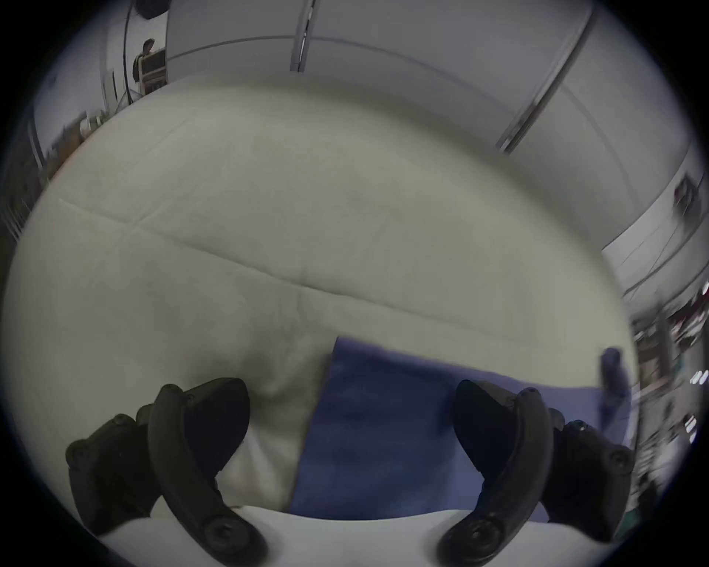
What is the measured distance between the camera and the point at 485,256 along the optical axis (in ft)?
0.492

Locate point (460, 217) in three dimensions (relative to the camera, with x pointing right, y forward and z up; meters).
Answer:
(0.092, 0.161, 0.058)

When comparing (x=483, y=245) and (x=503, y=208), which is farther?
(x=503, y=208)

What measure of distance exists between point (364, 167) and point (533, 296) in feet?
0.628

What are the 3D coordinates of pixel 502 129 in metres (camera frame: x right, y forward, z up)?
(0.653, 0.603, 0.690)

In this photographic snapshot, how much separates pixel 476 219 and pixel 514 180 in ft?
0.828

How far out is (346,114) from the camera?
0.206m

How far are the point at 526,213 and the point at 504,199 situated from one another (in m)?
0.054

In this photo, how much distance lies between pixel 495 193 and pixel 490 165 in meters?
0.118

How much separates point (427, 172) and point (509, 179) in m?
0.235

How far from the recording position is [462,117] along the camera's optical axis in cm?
63.7

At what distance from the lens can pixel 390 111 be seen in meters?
0.252

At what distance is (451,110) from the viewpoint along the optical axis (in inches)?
24.87

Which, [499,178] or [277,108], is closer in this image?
[277,108]

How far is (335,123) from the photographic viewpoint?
0.618 ft

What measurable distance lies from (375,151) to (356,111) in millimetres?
113

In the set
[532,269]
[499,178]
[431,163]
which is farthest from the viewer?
[499,178]

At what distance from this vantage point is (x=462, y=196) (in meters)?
0.178

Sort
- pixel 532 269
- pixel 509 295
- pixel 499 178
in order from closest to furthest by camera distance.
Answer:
1. pixel 509 295
2. pixel 532 269
3. pixel 499 178

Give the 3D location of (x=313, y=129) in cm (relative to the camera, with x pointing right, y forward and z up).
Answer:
(-4.2, 17.5, 15.9)

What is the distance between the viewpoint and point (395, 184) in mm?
157

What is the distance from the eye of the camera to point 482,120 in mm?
612

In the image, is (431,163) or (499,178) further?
(499,178)
